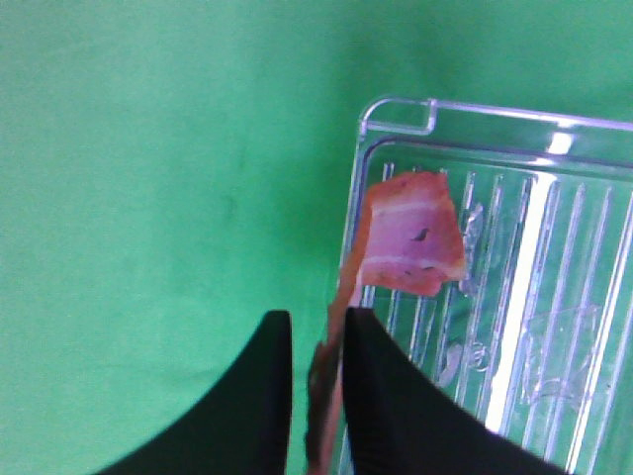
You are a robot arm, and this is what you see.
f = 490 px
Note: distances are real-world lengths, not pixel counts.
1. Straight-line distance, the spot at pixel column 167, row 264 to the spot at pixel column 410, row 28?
Close to 5.2 inches.
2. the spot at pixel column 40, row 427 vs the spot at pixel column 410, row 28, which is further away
Probably the spot at pixel column 40, row 427.
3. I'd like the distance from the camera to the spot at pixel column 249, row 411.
3.0 inches, roughly.
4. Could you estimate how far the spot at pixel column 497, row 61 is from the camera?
7.3 inches from the camera.
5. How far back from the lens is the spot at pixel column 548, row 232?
Estimated at 7.8 inches.
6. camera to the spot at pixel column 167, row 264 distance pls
Maybe 7.8 inches.
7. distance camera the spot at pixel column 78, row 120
That's 7.4 inches.
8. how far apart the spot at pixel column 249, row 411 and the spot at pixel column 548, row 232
Straight line: 6.4 inches.
